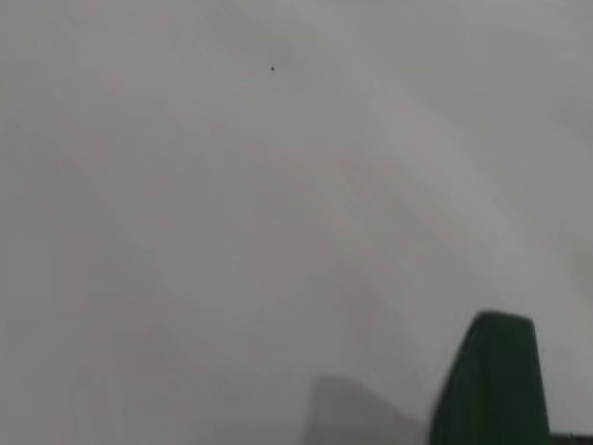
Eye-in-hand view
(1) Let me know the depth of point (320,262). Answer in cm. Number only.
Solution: 31
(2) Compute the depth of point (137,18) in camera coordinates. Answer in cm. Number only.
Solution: 37
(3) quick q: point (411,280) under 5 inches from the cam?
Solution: no
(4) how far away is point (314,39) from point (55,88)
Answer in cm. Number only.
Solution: 16
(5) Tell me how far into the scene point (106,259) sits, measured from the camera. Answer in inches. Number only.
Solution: 11
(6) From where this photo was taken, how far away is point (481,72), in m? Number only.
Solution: 0.48
